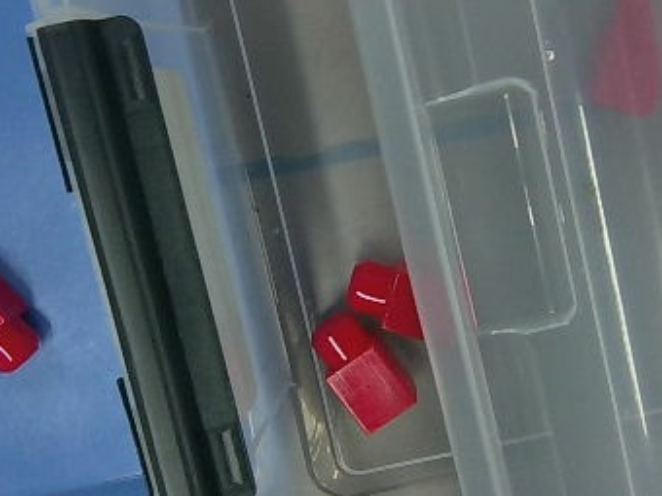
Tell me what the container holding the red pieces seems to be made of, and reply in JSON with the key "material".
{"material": "plastic"}
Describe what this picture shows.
A clear bin with a dark handle-like strip along its side and a partly covering translucent lid holds some red pieces, with another red piece on a blue surface to the left.
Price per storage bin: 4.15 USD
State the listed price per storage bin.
The listed price per storage bin is 4.15 USD.
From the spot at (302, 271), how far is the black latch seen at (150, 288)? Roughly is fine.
184 millimeters.
